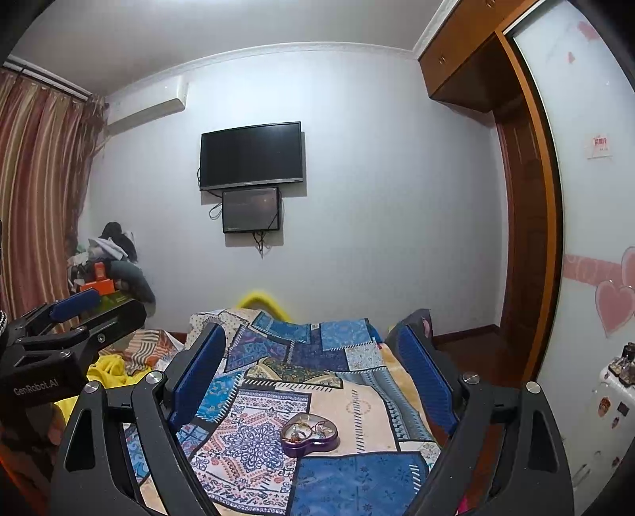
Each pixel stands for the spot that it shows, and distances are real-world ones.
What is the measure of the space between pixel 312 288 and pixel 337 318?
0.285 meters

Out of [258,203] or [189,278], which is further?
[189,278]

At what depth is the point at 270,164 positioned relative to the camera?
1511mm

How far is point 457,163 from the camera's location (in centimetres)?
157.2

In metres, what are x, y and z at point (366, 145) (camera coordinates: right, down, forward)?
(0.409, -0.823, 1.563)

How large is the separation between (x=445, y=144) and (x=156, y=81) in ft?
8.439

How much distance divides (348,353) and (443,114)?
76.60 inches

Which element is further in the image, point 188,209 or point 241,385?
point 188,209

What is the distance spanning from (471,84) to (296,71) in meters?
1.344

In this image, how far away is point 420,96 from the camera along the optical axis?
4.933 ft

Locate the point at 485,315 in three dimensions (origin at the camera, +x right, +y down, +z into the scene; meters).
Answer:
(1.572, 0.470, 1.736)

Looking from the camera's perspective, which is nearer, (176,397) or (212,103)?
(176,397)

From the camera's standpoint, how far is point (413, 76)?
1.477 metres

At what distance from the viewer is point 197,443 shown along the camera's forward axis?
30.5 cm

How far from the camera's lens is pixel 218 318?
0.875 metres

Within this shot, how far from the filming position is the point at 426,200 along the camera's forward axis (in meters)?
1.610

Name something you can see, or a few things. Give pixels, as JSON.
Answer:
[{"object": "white cabinet", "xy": [603, 416]}]

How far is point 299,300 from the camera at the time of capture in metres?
1.695
